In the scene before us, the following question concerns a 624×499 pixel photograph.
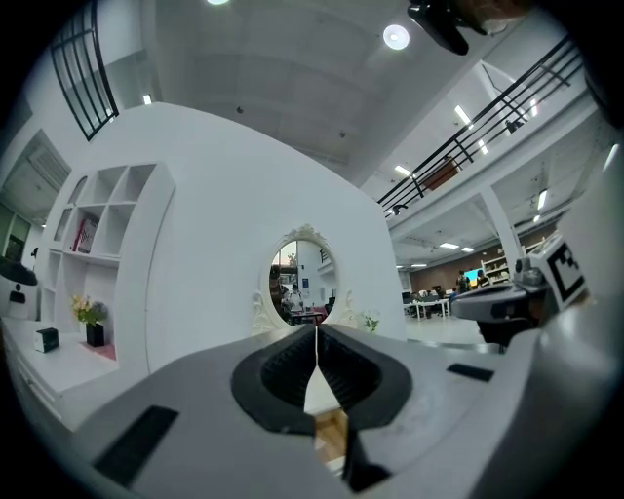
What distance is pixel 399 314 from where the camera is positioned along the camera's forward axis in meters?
1.10

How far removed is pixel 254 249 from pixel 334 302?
615 millimetres

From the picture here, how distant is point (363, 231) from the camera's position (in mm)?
1240

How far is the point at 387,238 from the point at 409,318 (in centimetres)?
610.6

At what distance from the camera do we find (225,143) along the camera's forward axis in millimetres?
1075

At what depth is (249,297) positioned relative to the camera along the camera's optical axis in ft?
2.53

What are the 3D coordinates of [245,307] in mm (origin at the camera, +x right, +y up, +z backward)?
(-381, -324, -747)

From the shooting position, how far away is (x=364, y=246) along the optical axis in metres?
1.19

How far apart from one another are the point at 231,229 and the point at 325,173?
3.310ft

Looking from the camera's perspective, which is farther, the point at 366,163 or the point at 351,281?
the point at 366,163

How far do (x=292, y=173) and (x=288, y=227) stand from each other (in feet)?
1.80

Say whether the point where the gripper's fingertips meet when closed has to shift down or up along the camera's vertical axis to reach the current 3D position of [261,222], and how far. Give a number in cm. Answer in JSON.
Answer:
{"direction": "up", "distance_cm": 23.6}

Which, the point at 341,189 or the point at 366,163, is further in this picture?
the point at 366,163

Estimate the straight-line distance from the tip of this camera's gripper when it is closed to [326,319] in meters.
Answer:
0.86

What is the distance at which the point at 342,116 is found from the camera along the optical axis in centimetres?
348.2

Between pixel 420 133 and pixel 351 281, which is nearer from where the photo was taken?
pixel 351 281

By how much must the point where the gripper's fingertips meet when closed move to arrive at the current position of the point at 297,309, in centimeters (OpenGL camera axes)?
(-10.1, -31.1, -74.2)

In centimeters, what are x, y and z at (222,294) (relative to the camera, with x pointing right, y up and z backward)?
(-50.9, -25.4, -73.0)

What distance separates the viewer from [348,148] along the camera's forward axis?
4.62 metres

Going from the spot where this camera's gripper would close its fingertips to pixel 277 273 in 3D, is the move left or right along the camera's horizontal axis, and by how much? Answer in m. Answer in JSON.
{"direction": "left", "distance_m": 0.228}

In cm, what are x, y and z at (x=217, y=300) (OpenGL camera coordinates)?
(-53.2, -28.5, -71.0)

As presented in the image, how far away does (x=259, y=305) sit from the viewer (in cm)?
75.1

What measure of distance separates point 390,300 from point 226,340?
1.21 meters

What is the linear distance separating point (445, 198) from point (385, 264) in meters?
2.29

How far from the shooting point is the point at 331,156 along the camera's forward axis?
498.4 cm

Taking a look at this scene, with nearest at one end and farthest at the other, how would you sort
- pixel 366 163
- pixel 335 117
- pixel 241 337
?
pixel 241 337 → pixel 335 117 → pixel 366 163

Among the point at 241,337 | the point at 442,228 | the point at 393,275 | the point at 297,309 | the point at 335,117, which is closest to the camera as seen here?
the point at 241,337
